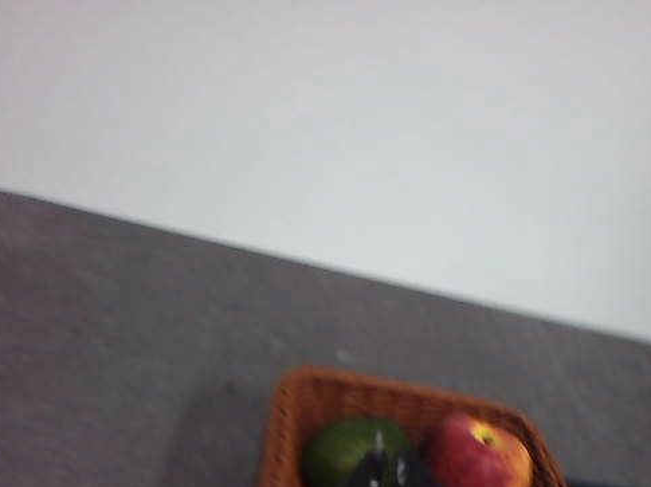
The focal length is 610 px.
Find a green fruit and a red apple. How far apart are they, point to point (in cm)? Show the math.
Green fruit: at (330, 455), depth ≈ 37.5 cm
Red apple: at (479, 462), depth ≈ 37.7 cm
Difference across the image ≈ 9.2 cm
Depth difference = 37.7 - 37.5 = 0.2 cm
Straight-line distance = √(difference across the image² + depth difference²) = √(9.2² + 0.2²) = 9.2 cm
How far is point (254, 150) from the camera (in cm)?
67.3
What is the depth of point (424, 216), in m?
0.730
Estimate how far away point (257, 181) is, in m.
0.691
